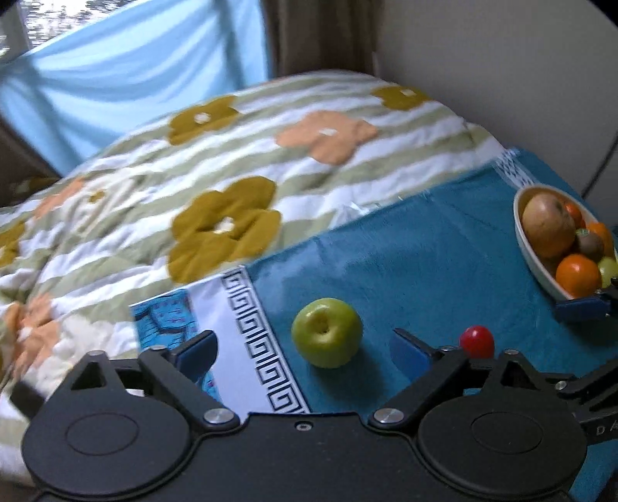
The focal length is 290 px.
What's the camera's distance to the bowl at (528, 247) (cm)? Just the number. 23.4
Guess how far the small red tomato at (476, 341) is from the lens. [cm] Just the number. 20.0
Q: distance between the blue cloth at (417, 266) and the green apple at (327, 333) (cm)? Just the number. 13.3
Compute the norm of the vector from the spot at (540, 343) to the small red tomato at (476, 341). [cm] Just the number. 9.7
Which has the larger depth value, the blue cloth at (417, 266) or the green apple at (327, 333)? blue cloth
